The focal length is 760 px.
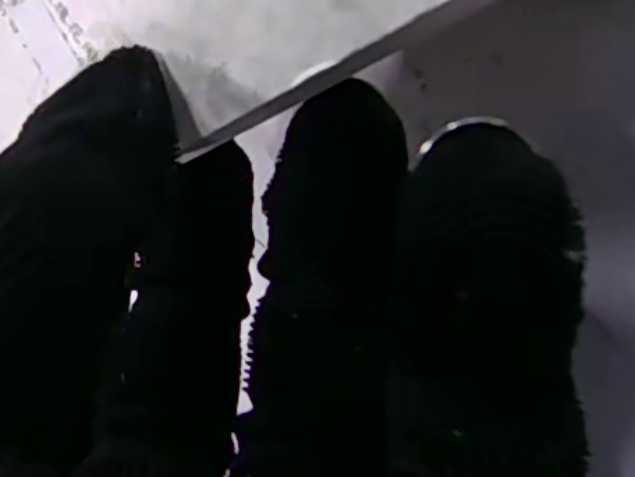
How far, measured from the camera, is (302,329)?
0.340 feet

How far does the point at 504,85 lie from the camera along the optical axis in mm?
111

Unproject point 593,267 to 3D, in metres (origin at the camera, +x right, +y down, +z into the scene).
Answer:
(0.033, 0.003, 0.105)

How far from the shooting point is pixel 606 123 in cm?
10.1

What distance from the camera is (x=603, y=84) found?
0.329ft

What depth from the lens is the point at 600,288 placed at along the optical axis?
0.344 feet

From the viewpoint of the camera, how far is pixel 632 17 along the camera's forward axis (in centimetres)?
9.6

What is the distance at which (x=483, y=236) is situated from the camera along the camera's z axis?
0.086 metres

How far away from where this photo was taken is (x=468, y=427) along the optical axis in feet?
0.293

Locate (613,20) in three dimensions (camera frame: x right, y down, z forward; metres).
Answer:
(0.033, -0.026, 0.098)

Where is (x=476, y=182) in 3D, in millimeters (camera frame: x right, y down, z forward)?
(16, -6, 86)

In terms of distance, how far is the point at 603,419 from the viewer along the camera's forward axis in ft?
0.352
